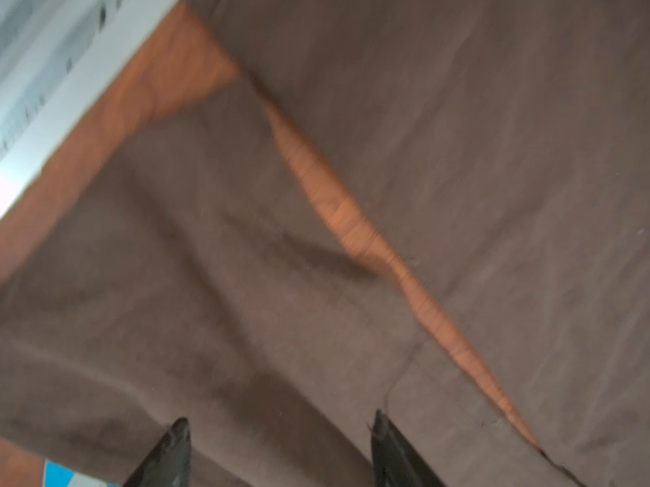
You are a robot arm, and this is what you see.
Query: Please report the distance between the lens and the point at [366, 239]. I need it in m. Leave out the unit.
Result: 0.189
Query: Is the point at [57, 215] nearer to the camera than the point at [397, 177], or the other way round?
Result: point at [57, 215]
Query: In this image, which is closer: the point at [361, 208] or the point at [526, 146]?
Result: point at [361, 208]
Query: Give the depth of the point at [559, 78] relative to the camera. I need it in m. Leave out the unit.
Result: 0.208
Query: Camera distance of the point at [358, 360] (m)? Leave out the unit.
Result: 0.206
